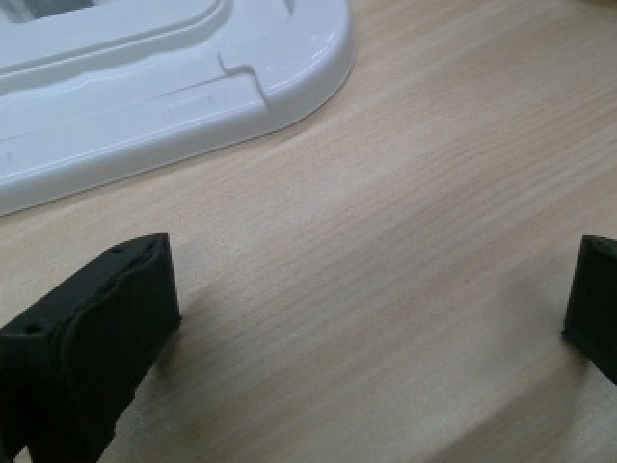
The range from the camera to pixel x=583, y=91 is 0.125 metres.
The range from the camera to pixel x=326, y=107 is 0.126 metres.
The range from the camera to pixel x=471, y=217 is 0.107 metres.
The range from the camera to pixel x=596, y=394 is 0.087 metres.
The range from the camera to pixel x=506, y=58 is 0.132 metres.
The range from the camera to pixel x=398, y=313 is 0.097 metres.
